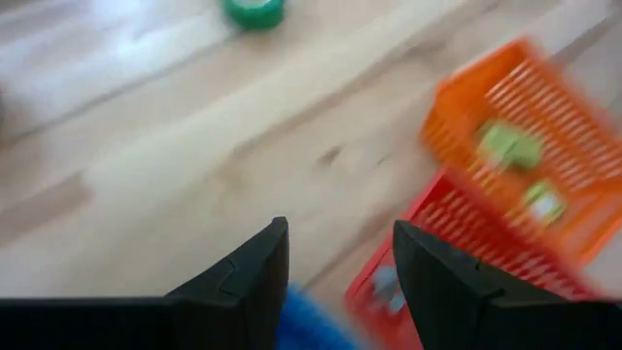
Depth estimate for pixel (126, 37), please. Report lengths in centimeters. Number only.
28.8

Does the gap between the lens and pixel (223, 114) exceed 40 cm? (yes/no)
no

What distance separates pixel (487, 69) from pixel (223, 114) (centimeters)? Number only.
24.2

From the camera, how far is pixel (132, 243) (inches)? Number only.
9.3

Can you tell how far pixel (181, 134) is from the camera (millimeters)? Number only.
269

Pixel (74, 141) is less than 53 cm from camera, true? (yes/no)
yes

